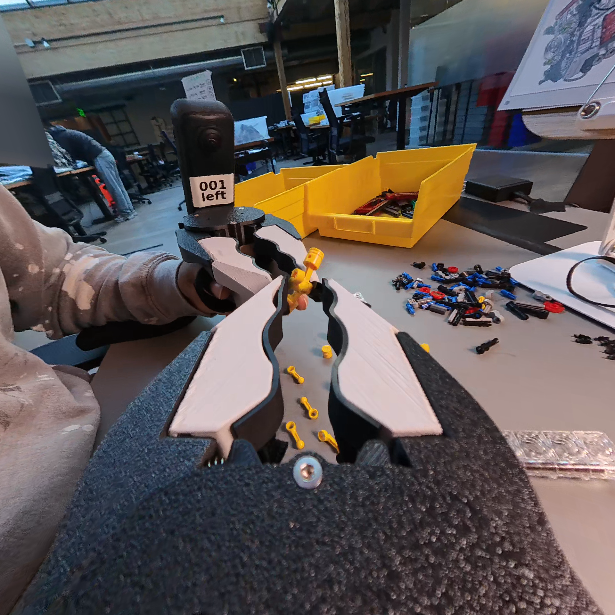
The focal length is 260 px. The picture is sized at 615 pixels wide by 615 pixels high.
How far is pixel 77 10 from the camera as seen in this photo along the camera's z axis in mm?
4687

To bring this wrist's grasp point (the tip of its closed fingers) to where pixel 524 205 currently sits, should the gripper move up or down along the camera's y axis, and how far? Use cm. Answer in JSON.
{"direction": "up", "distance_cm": 17.5}

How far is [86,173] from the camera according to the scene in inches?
148.86

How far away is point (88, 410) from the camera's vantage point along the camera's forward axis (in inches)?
9.29

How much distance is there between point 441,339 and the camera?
256mm

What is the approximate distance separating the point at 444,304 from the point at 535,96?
0.215 m

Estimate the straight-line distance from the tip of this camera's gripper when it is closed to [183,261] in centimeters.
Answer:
19.4

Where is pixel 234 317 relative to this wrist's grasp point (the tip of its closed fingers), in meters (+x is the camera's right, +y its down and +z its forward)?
(-0.029, 0.019, -0.050)

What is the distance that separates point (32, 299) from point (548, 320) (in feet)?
1.832

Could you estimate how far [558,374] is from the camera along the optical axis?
205 millimetres

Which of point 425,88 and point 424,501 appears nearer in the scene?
point 424,501

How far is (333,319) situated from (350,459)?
129 mm

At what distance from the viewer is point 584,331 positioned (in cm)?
23.4

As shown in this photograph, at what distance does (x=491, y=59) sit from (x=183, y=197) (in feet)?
17.219

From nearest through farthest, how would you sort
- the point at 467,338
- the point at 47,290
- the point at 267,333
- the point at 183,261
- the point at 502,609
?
the point at 502,609, the point at 267,333, the point at 467,338, the point at 183,261, the point at 47,290

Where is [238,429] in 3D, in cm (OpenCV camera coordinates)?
(-1.7, 3.0, 6.4)

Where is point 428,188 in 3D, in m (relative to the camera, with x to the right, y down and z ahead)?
(0.177, -0.174, 0.376)

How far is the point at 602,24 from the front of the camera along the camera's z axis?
0.211 meters

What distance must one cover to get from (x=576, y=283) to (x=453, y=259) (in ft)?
0.426

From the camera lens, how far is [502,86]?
3722mm

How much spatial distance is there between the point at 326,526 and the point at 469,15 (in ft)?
19.875

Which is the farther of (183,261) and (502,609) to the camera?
(183,261)

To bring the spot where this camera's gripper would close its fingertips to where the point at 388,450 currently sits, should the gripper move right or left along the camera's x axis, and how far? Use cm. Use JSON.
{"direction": "right", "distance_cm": 2.0}

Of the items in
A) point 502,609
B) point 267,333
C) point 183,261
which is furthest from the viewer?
point 183,261

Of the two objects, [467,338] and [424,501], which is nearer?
[424,501]

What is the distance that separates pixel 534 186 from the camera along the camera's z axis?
7.819 feet

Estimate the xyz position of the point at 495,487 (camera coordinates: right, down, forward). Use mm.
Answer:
(39, 37, 53)
